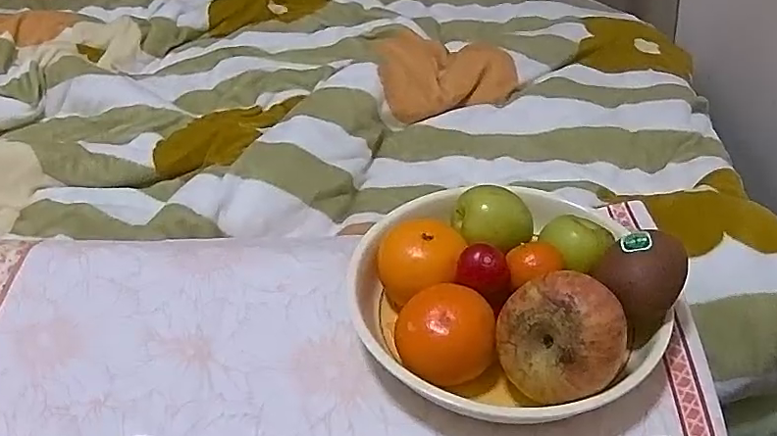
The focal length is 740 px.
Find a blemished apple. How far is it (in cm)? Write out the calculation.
Pixel: (560, 337)
Edges: (500, 363), (623, 312)
Size in pixels = √((623 - 500)² + (363 - 312)²) = 133 px
Physical size ≈ 7.1 cm
Distance = focal length · physical size / size in pixels = 740 · 7.1 / 133 = 39.5 cm
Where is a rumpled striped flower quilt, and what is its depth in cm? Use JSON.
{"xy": [190, 102], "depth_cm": 104.7}
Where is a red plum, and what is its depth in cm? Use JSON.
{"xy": [482, 268], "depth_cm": 42.3}
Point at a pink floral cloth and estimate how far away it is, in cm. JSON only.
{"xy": [210, 376], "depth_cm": 43.1}
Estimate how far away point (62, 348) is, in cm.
44.6
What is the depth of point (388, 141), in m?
0.971
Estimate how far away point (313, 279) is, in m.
0.494
